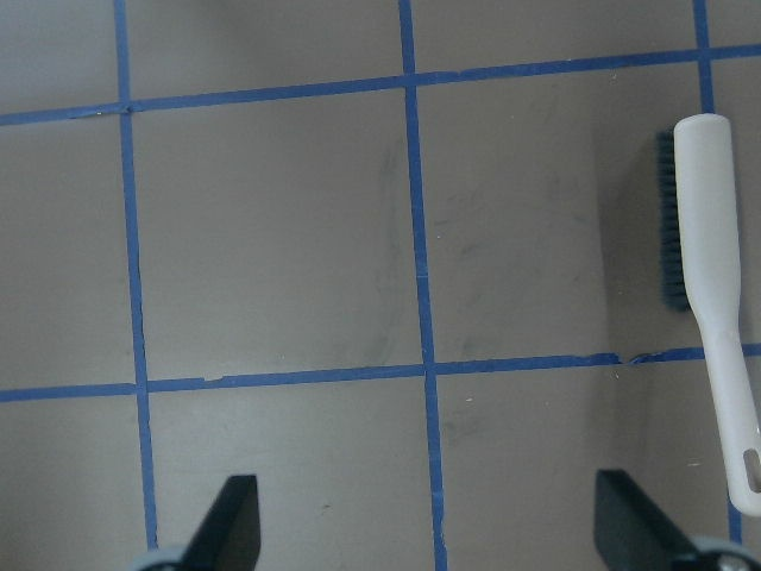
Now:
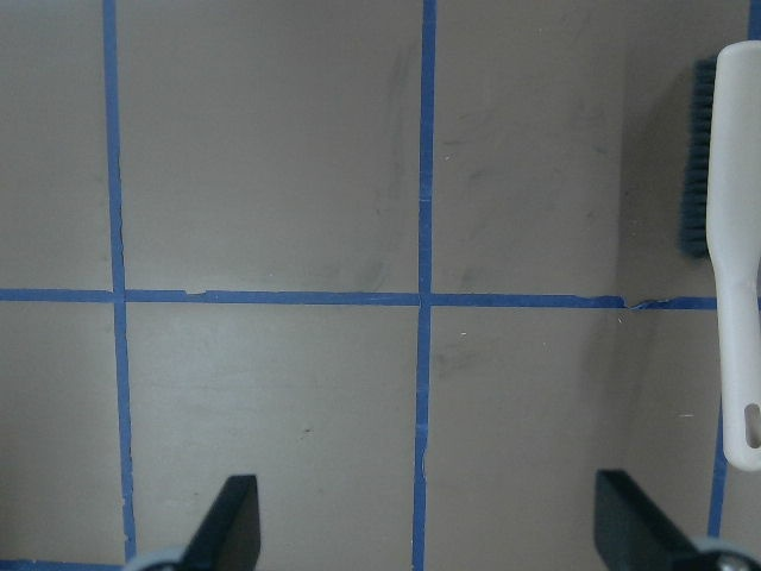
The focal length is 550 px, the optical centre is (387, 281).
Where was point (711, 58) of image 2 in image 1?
[669, 131]
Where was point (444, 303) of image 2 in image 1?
[448, 372]
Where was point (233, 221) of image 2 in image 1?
[245, 310]
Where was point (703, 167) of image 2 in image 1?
[675, 227]
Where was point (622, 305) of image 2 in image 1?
[617, 361]
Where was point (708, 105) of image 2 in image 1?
[672, 172]
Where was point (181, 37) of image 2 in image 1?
[191, 149]
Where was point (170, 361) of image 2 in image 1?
[192, 446]
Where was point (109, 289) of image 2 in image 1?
[133, 382]
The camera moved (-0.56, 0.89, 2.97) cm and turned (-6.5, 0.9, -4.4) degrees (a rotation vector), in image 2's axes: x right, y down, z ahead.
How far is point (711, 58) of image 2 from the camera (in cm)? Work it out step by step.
Match in image 1: (669, 131)
Lens distortion: small
Without the rotation = (669, 131) rotated by (6.5, -0.9, 4.4) degrees = (681, 86)
Shift in x = 681 − 711 = -30 px
Pixels from centre = 681 − 387 = 294 px
Depth = (focal length × move right − pixels from centre × move ahead) ÷ shift = (550 × (-0.56) − 294 × 2.97) ÷ (-30) = (-308 − 873.18) ÷ (-30) = -1181.18 ÷ (-30) = 39.4 cm
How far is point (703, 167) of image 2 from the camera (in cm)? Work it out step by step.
Match in image 1: (675, 227)
Lens distortion: small
Without the rotation = (675, 227) rotated by (6.5, -0.9, 4.4) degrees = (674, 186)
Shift in x = 674 − 703 = -29 px
Pixels from centre = 674 − 387 = 287 px
Depth = (focal length × move right − pixels from centre × move ahead) ÷ shift = (550 × (-0.56) − 287 × 2.97) ÷ (-29) = (-308 − 852.39) ÷ (-29) = -1160.39 ÷ (-29) = 40.0 cm
